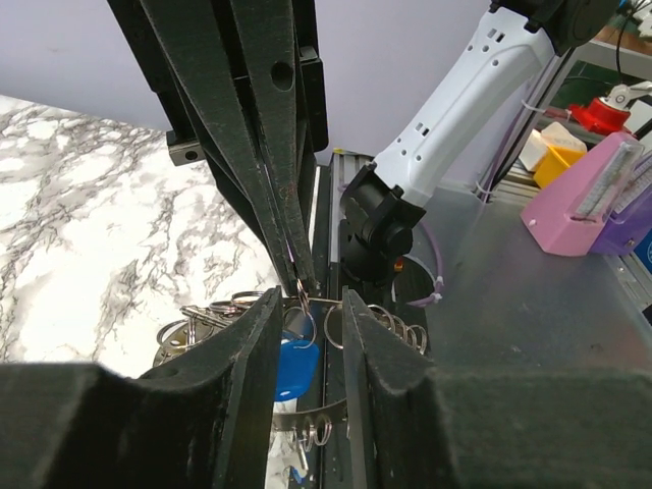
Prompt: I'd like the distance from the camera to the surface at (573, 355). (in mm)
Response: About 525 mm.

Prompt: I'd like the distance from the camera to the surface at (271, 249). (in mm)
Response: About 151 mm.

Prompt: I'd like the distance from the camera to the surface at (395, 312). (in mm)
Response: About 505 mm.

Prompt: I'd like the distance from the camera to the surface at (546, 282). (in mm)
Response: About 623 mm.

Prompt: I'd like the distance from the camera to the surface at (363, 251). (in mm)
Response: About 487 mm.

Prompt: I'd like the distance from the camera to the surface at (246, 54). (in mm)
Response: About 134 mm.

